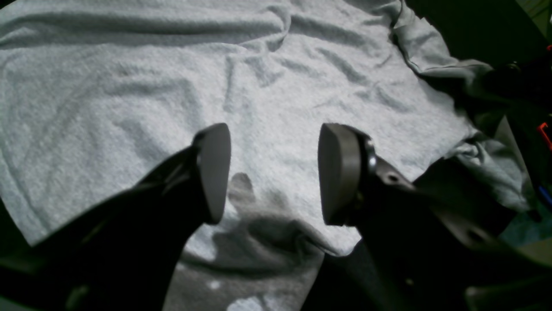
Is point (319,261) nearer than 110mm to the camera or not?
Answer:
no
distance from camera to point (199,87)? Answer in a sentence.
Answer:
Its depth is about 265mm.
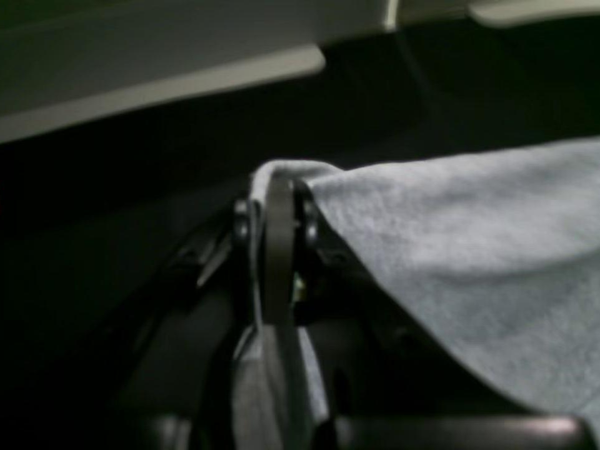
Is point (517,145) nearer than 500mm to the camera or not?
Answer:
yes
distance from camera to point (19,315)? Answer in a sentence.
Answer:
Its depth is about 271mm.
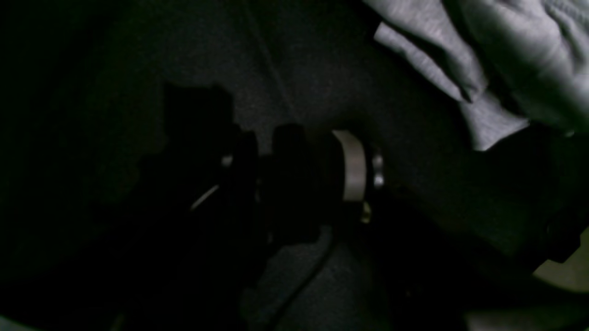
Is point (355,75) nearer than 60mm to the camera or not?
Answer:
no
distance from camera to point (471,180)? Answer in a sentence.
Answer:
Its depth is about 157mm.
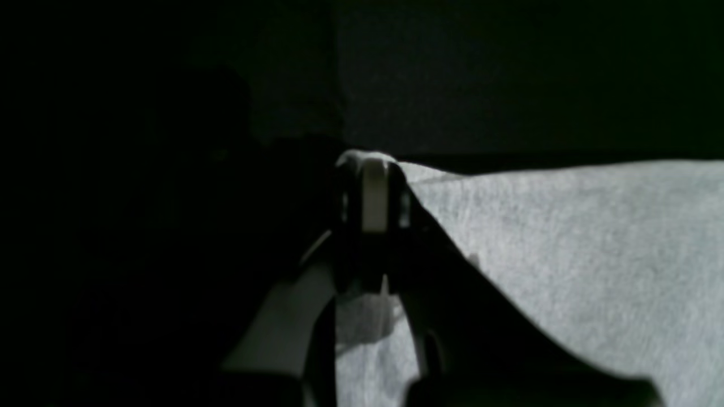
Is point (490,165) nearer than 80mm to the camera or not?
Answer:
no
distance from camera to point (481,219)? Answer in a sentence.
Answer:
Its depth is about 164mm.
